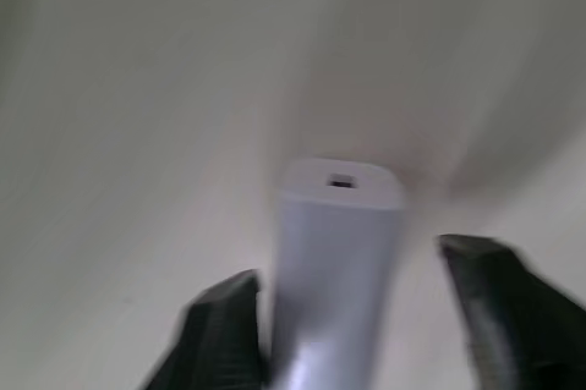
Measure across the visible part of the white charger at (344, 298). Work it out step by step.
Real span ≈ 2.1 cm
Opposite edges: (274, 289), (384, 304)
Span in the image = sqrt((384 - 274)^2 + (304 - 289)^2) = 111 px
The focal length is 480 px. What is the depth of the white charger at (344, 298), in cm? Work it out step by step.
Distance = focal length * real span / span in the image = 480 * 2.1 / 111 = 9.1 cm
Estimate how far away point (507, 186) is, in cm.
11.1
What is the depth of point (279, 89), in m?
0.11
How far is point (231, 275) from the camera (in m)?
0.11
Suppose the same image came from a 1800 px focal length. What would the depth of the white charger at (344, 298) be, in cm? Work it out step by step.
Distance = focal length * real span / span in the image = 1800 * 2.1 / 111 = 34.1 cm
